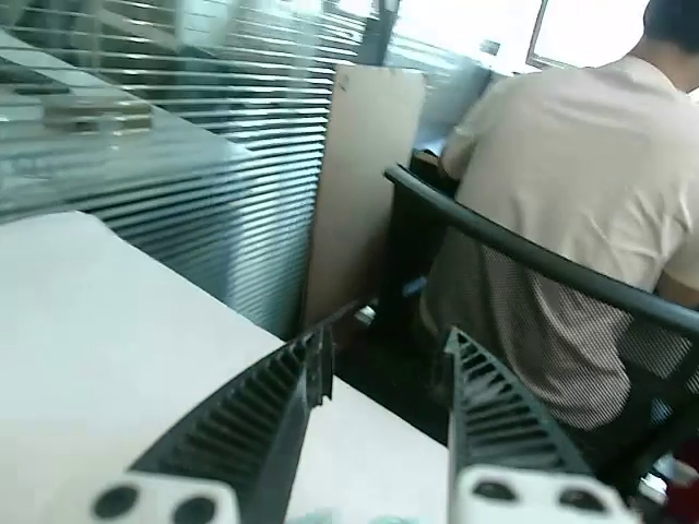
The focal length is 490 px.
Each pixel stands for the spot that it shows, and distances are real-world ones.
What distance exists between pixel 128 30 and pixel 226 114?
225mm

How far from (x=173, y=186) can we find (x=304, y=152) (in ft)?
1.13

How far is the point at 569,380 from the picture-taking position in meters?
0.72

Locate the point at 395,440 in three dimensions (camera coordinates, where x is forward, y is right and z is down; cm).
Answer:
(46.6, 3.5, 16.8)

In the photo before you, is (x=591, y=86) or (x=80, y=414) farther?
(x=591, y=86)

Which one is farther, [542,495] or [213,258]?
[213,258]

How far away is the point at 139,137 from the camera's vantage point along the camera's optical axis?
0.76 m

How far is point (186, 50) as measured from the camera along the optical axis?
77.5cm

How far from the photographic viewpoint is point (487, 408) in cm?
9.7

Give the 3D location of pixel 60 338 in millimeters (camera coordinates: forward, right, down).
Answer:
(460, -278, 71)

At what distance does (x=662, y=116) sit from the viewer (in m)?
0.67

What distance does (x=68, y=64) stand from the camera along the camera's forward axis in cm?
63.8

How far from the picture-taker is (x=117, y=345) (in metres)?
0.47

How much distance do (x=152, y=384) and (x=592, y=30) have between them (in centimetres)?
226.1

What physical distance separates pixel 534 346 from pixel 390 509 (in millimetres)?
410

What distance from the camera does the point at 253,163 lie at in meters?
0.99

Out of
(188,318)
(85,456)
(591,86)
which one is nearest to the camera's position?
(85,456)

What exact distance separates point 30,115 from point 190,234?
13.62 inches

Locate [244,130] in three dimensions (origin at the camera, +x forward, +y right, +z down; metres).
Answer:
(0.937, -0.218, -0.251)

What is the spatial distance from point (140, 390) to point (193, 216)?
53.1cm

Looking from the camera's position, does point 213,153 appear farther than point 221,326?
Yes

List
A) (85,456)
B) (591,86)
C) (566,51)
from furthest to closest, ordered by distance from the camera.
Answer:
(566,51)
(591,86)
(85,456)

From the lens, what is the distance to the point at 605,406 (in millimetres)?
725
